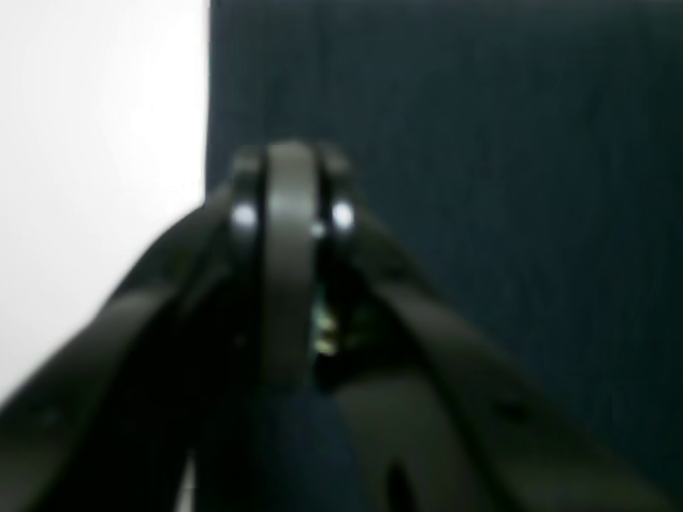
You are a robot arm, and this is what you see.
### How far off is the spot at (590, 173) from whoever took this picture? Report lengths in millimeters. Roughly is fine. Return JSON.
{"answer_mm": 203}

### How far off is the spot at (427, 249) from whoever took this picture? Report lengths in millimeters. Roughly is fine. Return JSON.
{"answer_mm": 195}

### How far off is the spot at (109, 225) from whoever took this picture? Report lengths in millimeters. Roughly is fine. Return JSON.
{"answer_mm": 184}

